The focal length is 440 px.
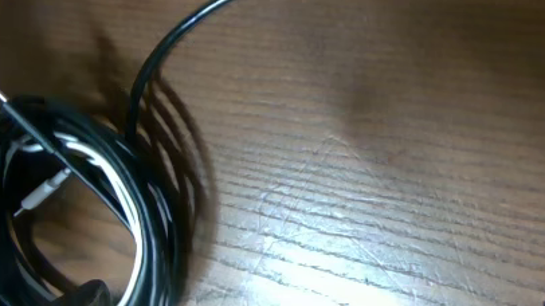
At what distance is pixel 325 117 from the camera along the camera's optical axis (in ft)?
0.578

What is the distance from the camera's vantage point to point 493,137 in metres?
0.154

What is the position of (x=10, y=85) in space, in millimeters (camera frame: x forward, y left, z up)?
(232, 130, 34)

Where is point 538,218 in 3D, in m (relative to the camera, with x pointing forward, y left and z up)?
(0.151, -0.099, -0.024)

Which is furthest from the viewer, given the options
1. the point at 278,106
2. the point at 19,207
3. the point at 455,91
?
the point at 19,207

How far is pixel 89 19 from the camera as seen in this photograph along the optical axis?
21.1 centimetres

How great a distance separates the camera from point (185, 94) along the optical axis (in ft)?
0.648

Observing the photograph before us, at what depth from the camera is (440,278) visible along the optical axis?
166 millimetres

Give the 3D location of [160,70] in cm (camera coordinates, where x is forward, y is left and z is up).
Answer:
(20.1, 4.9, 3.7)

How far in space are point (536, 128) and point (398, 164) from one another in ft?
0.170

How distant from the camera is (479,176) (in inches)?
6.17

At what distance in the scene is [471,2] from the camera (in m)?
0.152

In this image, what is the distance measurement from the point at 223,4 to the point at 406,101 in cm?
8.6

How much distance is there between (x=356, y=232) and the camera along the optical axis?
0.177m

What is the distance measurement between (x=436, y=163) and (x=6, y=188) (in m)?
0.203

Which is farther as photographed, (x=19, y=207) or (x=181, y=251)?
(x=19, y=207)

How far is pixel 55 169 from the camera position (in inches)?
8.80

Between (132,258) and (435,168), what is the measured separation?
0.148 meters

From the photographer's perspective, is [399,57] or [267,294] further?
[267,294]

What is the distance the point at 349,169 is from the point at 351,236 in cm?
2.8

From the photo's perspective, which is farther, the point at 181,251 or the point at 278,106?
the point at 181,251

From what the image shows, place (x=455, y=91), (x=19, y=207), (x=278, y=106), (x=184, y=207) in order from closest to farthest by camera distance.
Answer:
1. (x=455, y=91)
2. (x=278, y=106)
3. (x=184, y=207)
4. (x=19, y=207)

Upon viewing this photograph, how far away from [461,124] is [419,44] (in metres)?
0.034
